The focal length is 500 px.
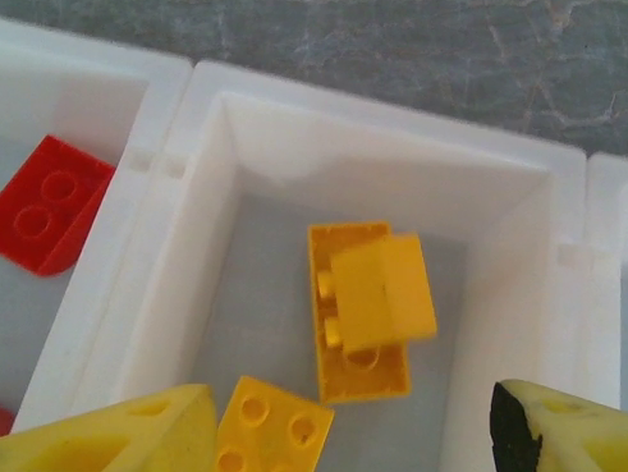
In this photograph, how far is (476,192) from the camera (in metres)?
0.161

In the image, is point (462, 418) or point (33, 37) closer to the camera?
point (33, 37)

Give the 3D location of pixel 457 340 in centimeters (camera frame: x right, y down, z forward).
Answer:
(5.7, 4.2, 19.8)

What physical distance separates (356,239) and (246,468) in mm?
85

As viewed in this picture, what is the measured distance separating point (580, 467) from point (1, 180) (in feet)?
0.757

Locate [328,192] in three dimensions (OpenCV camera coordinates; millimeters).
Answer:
(6, -17, 196)

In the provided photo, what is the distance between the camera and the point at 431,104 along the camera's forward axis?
240 millimetres

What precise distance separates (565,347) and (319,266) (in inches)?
3.48

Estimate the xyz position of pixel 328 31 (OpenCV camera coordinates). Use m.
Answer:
(0.007, -0.103, 0.250)

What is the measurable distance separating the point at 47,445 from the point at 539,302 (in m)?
0.118

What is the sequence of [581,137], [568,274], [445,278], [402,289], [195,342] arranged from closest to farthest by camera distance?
[568,274]
[402,289]
[195,342]
[445,278]
[581,137]

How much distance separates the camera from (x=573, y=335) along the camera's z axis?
12.9 centimetres

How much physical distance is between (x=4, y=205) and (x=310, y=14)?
163mm

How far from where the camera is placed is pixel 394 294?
160mm

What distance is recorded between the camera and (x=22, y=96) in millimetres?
175

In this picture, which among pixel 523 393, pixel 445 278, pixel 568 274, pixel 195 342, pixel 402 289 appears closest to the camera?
pixel 523 393

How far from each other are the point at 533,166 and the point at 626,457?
93 millimetres

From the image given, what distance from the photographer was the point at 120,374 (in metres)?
0.122

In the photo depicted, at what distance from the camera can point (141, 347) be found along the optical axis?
0.128m

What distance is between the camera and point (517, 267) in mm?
154

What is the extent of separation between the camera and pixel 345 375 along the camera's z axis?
17.6 cm

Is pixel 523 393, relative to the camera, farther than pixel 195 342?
No
